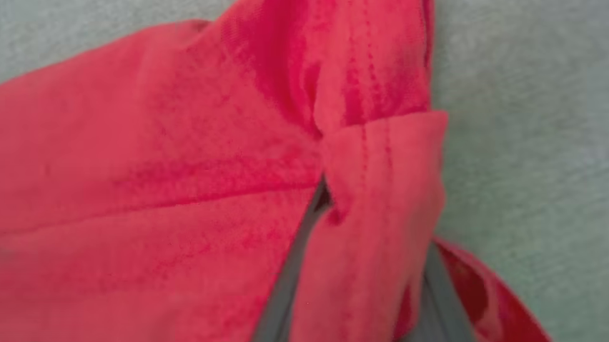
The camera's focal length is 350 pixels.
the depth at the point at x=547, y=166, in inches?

Somewhere near 3.7 inches.

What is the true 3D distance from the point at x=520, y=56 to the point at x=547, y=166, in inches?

About 1.4 inches apart.

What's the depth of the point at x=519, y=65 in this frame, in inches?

The point at x=519, y=65 sits about 3.8 inches away.

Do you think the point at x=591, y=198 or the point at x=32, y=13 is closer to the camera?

Should be the point at x=591, y=198.

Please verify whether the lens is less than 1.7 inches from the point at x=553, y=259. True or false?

False

